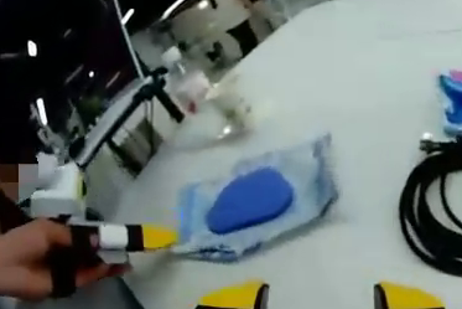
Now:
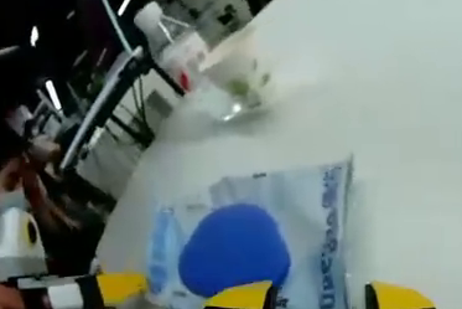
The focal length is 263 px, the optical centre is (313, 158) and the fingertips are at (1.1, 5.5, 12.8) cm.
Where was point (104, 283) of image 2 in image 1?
[146, 232]
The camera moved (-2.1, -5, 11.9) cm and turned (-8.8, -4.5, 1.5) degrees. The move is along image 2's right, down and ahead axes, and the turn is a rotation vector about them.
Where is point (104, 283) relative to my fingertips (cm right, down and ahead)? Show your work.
Match in image 1: (146, 232)
Lens distortion: too large to triangulate
Depth ~ 14.5 cm
Right of the camera ~ -17.0 cm
Down from the camera ~ 10.2 cm
From the fingertips = (right, down, depth) - fingertips = (-17.0, 10.2, 14.5) - (1.1, 5.5, 12.8) = (-18.1, 4.7, 1.7) cm
Between the fingers? no
